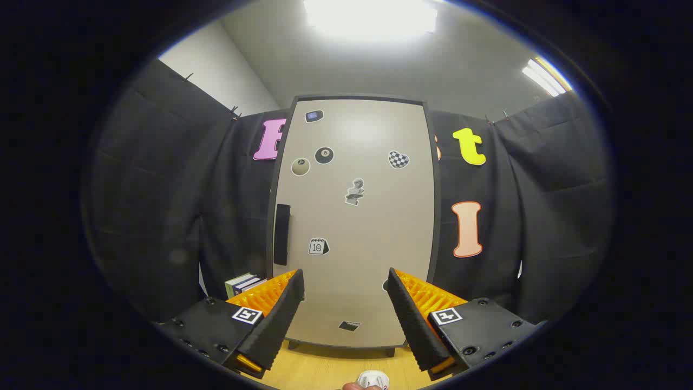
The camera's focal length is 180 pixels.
**Question:** Depth reading at point <336, 117>? A rough figure will do. Reply in plain English.
**Answer:** Looks like 41cm.

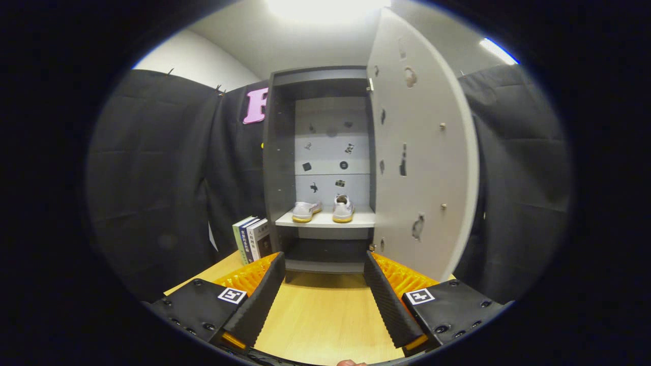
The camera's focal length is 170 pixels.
**Question:** Depth reading at point <313, 248>? A rough figure will do. Reply in plain English.
**Answer:** Looks like 66cm.

